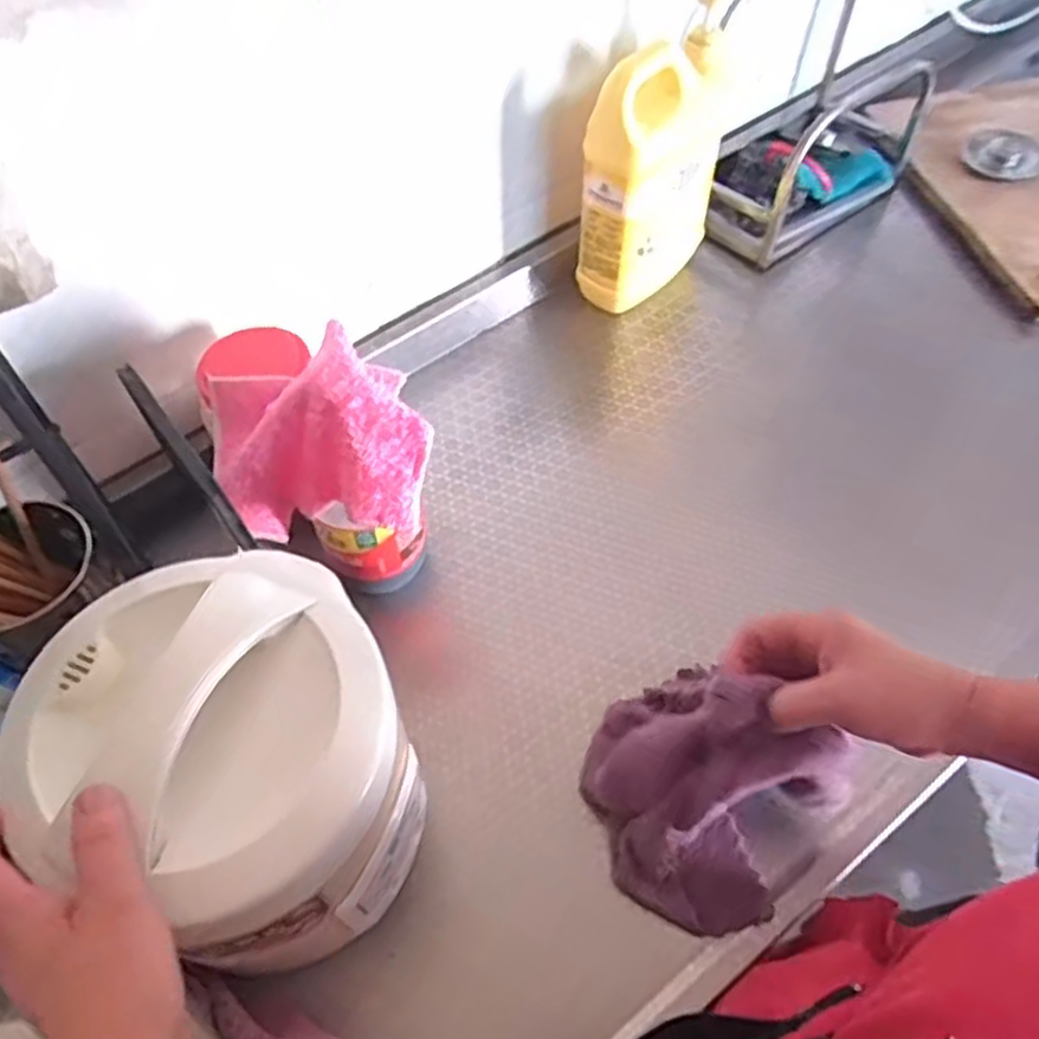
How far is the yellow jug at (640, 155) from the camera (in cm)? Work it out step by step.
Opposite edges: (659, 43), (642, 304)
True size ~ 25.4 cm
Apparent size = sqrt((659 - 642)**2 + (304 - 43)**2) = 262 px
Focal length ~ 820 px
Depth = focal length * true size / apparent size = 820 * 25.4 / 262 = 79.5 cm
